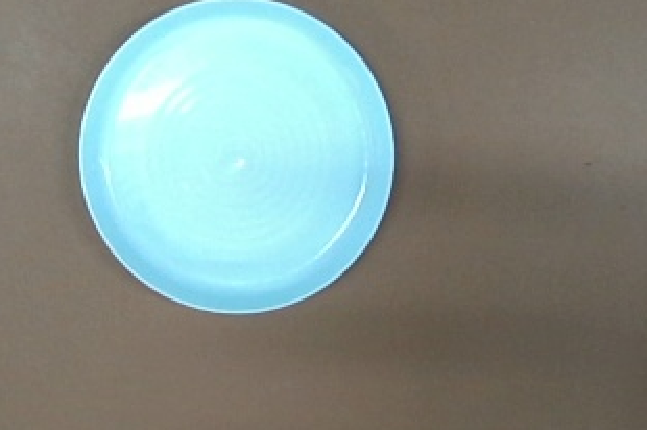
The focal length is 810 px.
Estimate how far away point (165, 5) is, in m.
0.479
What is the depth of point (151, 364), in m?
0.513
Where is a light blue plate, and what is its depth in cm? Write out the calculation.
Pixel: (236, 130)
Edge pixels: (80, 155), (393, 155)
Span in the image = 393 − 80 = 313 px
Actual span ≈ 18.5 cm
Depth = focal length × actual span ÷ span in the image = 810 × 18.5 ÷ 313 = 47.9 cm
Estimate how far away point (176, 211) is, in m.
0.491
